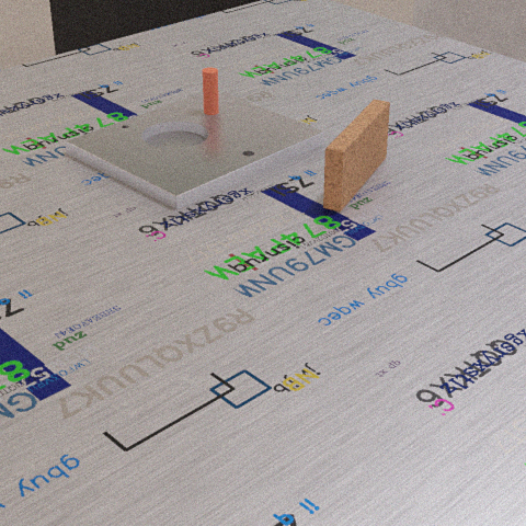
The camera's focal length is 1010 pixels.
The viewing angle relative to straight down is 58 deg.
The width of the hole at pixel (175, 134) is 45 millimetres.
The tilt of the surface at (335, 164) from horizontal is 90 deg.
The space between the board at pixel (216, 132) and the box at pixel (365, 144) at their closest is 35 millimetres.
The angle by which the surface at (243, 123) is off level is 0 deg.
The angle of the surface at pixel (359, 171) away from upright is 0 deg.
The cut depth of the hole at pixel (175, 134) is 7 millimetres.
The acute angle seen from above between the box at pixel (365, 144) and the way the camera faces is 25 deg.
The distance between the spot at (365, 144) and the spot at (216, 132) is 116 millimetres.
